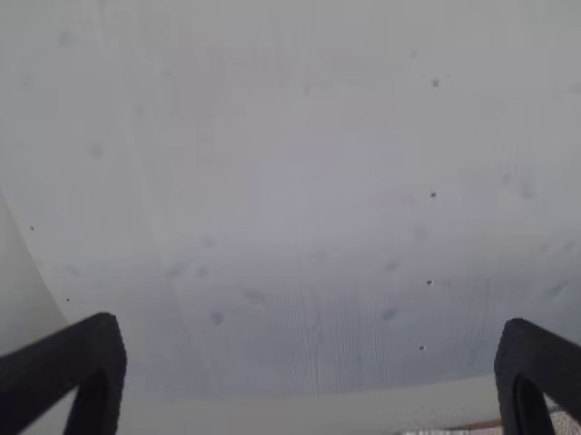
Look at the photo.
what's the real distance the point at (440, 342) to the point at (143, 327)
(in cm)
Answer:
Approx. 48.0 centimetres
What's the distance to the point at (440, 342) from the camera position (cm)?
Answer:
Approx. 77.1 centimetres
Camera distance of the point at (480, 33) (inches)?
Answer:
Approx. 18.8 inches
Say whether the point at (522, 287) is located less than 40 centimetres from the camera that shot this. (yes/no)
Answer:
No
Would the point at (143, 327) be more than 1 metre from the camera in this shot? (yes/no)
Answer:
No
